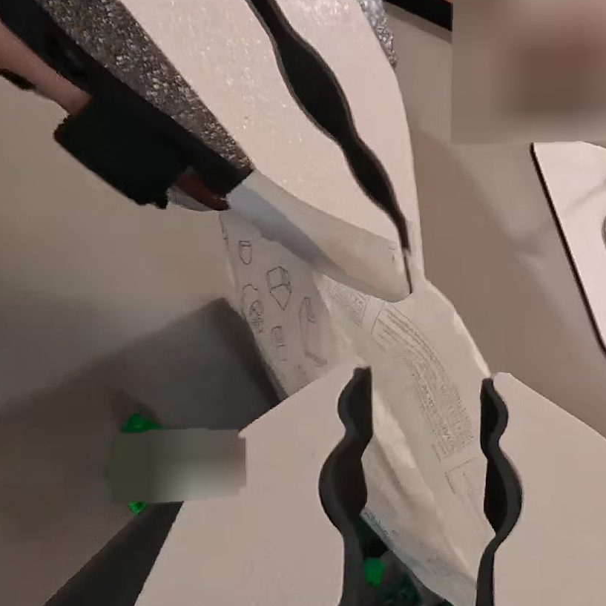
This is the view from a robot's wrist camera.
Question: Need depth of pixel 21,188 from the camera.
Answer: 319 mm

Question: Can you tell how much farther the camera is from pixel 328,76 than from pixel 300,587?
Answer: 89 mm

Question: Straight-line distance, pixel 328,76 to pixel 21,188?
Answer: 205 mm

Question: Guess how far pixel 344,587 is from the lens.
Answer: 70 mm

